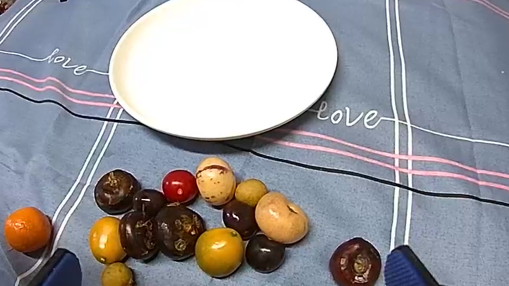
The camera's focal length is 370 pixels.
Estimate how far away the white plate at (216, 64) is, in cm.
41.4
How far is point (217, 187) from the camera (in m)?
0.30
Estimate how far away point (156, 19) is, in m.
0.46
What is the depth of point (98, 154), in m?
0.37
